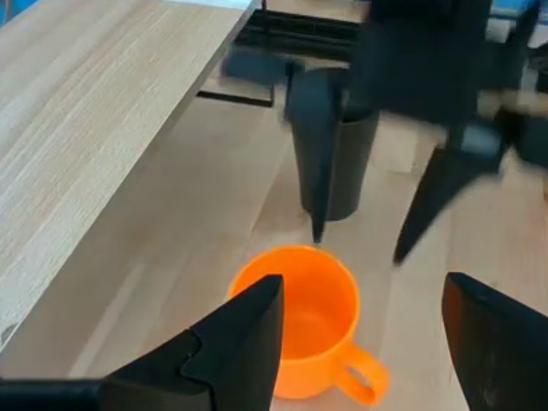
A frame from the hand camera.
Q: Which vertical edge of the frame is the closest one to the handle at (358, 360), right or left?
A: right
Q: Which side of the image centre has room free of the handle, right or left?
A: left
